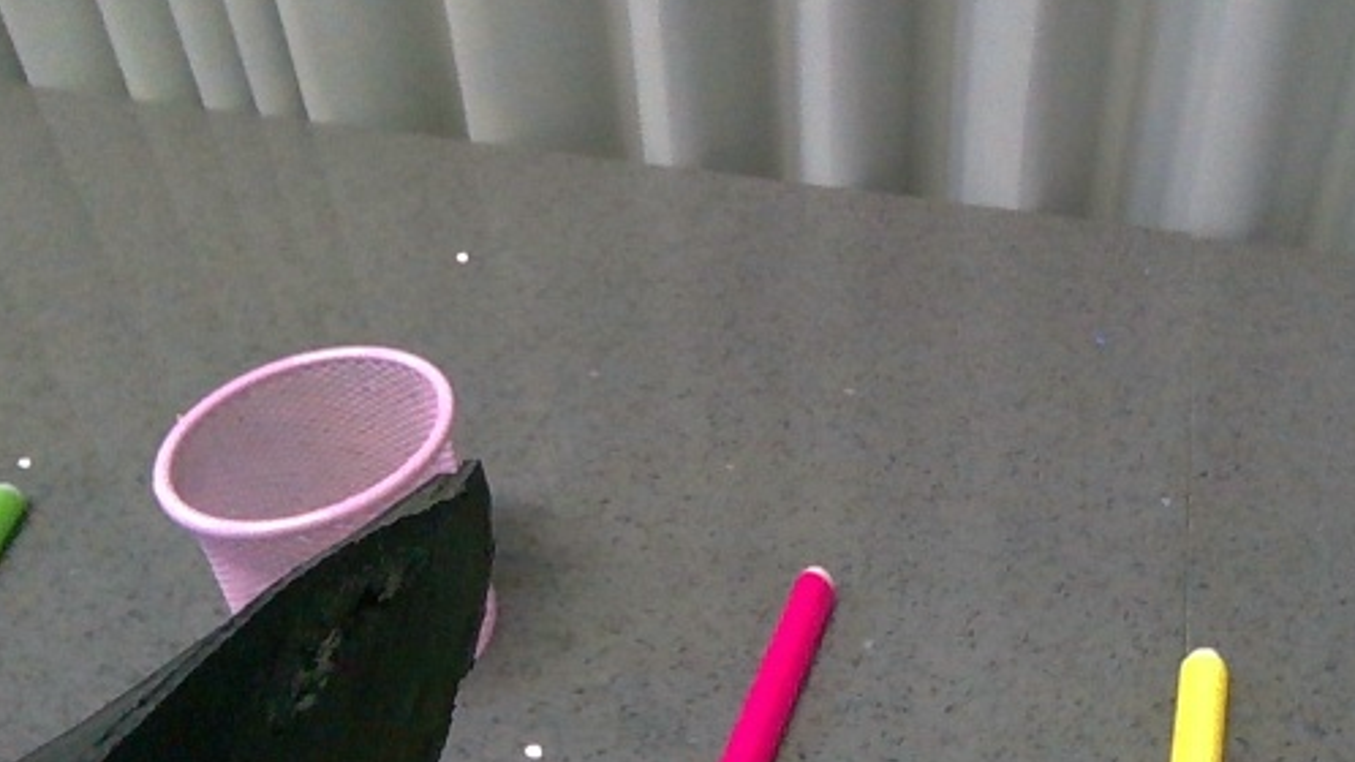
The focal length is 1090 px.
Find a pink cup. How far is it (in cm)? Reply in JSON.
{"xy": [308, 444], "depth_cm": 38.5}
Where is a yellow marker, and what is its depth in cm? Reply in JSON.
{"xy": [1203, 687], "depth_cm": 36.1}
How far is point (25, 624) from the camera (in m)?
0.40
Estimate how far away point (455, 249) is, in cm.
63.2
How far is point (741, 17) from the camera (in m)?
0.70
